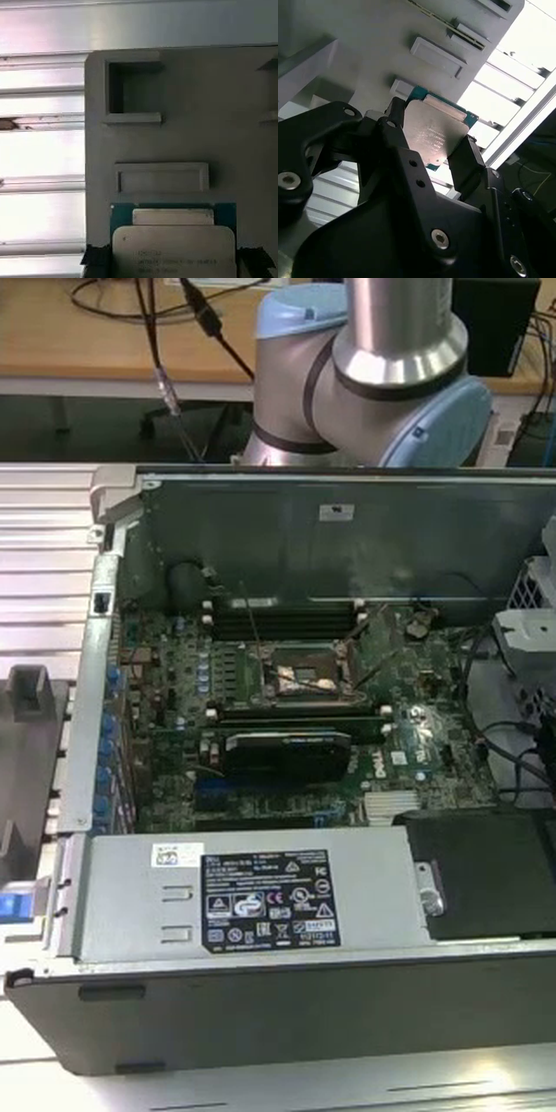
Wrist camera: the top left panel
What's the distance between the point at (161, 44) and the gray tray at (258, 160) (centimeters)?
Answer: 10 cm
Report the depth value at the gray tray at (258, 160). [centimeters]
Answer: 27 cm
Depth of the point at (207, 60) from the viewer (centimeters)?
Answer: 27 cm
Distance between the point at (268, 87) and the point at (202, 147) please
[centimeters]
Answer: 6 cm
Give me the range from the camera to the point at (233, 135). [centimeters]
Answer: 27 cm
